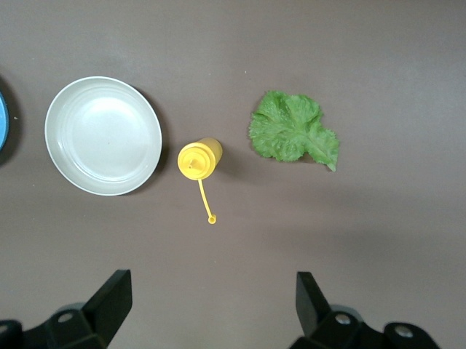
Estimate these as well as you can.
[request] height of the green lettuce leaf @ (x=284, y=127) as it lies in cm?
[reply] 2.7 cm
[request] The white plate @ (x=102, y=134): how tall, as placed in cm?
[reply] 2.2 cm
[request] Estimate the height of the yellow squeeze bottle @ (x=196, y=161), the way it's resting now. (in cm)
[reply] 15.4 cm
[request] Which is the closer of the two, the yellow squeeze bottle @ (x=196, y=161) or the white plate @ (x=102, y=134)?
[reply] the yellow squeeze bottle
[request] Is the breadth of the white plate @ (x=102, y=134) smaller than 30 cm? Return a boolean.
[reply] true
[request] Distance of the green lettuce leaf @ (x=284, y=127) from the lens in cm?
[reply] 46.4 cm
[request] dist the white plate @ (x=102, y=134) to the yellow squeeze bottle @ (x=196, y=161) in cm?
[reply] 24.2 cm
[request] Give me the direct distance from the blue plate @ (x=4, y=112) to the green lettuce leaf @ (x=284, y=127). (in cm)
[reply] 46.8 cm
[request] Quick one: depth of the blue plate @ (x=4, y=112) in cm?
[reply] 46.6 cm
